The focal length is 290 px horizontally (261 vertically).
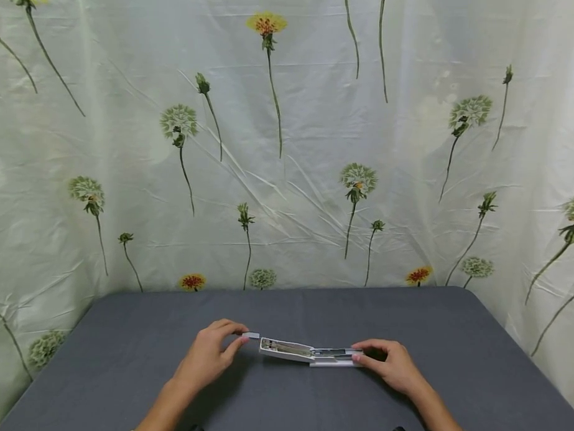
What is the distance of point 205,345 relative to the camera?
0.503 meters

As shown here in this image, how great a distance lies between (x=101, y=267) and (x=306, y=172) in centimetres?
58.8

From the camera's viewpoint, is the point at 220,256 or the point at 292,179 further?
the point at 220,256

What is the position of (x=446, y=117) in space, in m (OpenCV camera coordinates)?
(0.341, -0.232, 0.612)

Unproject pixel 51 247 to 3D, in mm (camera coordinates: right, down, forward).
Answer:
(-506, 77, 636)

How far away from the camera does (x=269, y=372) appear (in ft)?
1.935

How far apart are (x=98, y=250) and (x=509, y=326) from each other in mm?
995

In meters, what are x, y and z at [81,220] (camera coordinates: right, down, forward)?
(-0.476, 0.012, 0.685)

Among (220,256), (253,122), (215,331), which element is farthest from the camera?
(220,256)

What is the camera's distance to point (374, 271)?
0.785m

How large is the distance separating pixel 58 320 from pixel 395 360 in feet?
2.342

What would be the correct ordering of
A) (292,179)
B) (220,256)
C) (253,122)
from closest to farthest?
(253,122), (292,179), (220,256)

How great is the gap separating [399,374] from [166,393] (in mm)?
388

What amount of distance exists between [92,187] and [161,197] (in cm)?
14.7

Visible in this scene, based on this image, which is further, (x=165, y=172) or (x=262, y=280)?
(x=262, y=280)

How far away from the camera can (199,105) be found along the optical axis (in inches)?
23.01

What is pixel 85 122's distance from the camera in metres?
0.583

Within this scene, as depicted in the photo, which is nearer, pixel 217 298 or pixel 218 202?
pixel 218 202

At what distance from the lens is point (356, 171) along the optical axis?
65.1cm

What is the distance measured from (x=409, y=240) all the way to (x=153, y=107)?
0.671 meters

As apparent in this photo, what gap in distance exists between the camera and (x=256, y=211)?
0.704 m

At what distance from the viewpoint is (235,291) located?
32.01 inches

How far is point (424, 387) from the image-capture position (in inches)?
19.14
